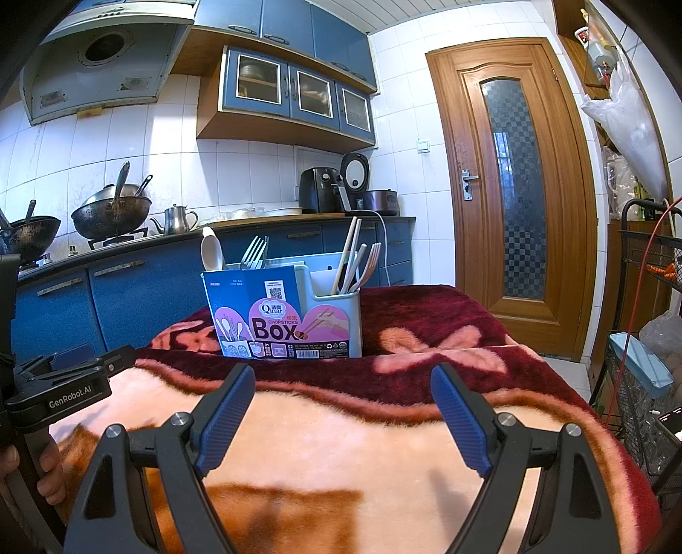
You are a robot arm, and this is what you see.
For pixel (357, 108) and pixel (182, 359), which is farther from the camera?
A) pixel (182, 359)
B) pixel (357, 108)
B) pixel (357, 108)

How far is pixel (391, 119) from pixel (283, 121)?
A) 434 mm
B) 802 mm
B) 802 mm

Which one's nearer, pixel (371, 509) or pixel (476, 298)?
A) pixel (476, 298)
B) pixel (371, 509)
B) pixel (371, 509)

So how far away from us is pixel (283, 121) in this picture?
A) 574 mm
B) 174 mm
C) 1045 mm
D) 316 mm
C) 1045 mm

